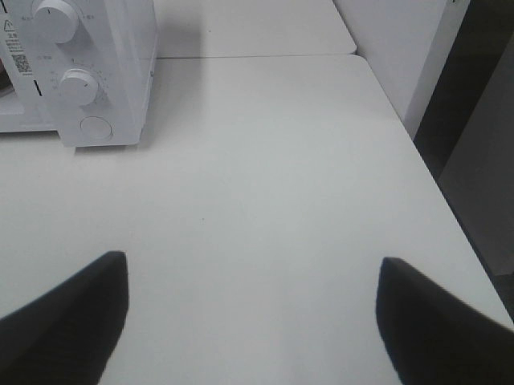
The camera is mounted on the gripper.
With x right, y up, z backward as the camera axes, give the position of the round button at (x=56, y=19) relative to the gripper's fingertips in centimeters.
-18.7, 17.8, -25.7
